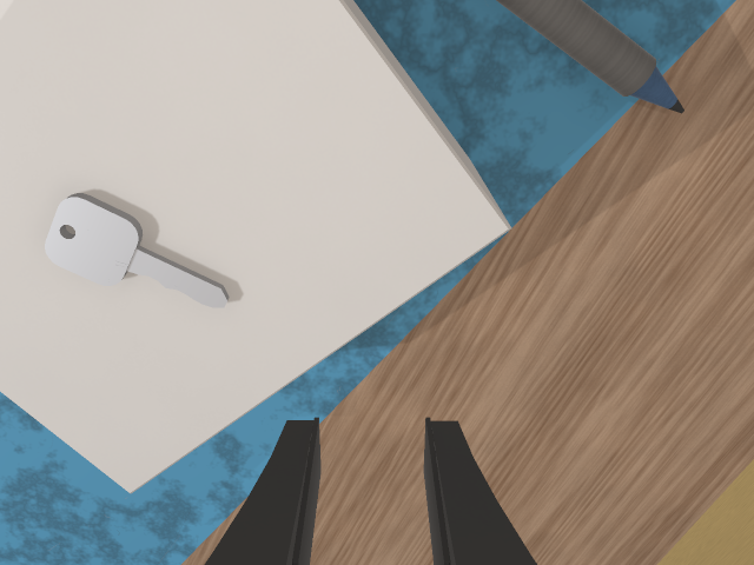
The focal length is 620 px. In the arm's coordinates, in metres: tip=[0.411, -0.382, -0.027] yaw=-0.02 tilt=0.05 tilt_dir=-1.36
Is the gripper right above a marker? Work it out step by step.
Marker: pixel (597, 47)
Going straight down, the gripper lands at: (371, 318)
Gap right in the picture ≈ 0.075 m
Gap up in the picture ≈ 0.069 m
Picture right, in the arm's axes = (cos(yaw), sin(yaw)) = (cos(-0.02), sin(-0.02)) = (1.000, -0.020)
Picture up, in the arm's axes = (-sin(yaw), cos(yaw)) = (0.020, 1.000)
Move = gap right × picture right + gap up × picture up = 0.075 × (1.000, -0.020) + 0.069 × (0.020, 1.000) = (0.076, 0.068) m
New position = tip + move = (0.411, -0.382) + (0.076, 0.068) = (0.487, -0.314) m
Length of the move = √(0.076² + 0.068²) = 0.102 m
Lined up (within 0.02 m)? 0.102 ≥ 0.02, so no
